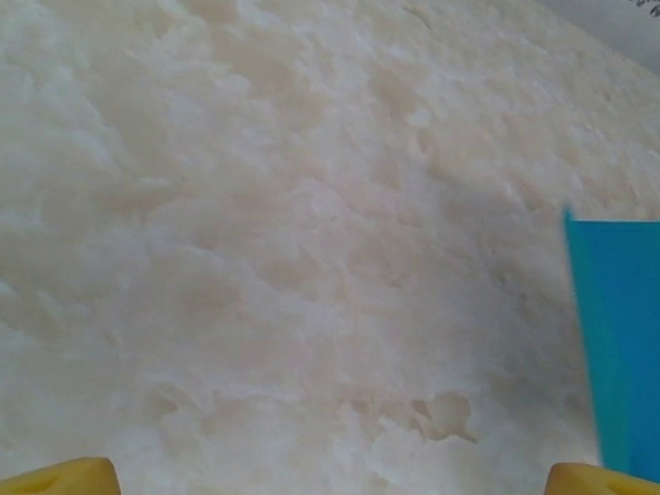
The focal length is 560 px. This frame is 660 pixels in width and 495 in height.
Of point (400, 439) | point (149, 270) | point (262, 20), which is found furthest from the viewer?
point (262, 20)

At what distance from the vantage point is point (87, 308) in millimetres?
229

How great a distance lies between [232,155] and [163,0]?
104mm

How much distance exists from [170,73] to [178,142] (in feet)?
0.14

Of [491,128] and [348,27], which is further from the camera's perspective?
[491,128]

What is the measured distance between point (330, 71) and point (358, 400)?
8.36 inches

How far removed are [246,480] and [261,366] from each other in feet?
0.17

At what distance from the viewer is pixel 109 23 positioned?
0.980ft

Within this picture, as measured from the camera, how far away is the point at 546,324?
36.2 cm

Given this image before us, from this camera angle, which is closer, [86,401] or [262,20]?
[86,401]

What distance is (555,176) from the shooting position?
442 millimetres

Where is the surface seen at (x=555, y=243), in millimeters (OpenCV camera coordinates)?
(164, -2, 404)

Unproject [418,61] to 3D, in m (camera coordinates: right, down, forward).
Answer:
(0.065, -0.137, 0.418)

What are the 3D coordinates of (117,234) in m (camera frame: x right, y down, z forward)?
(-0.096, -0.006, 0.250)

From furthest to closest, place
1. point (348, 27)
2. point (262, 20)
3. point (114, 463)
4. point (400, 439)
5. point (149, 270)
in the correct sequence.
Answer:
point (348, 27) → point (262, 20) → point (400, 439) → point (149, 270) → point (114, 463)

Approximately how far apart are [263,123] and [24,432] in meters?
0.20

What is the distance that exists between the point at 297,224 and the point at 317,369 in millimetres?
80

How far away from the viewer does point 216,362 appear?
9.65 inches

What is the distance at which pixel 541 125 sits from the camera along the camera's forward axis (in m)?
0.46

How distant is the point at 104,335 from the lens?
0.746 ft

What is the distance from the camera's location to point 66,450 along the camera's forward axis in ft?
0.66

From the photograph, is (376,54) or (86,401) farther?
(376,54)

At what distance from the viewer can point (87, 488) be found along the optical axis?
81 millimetres
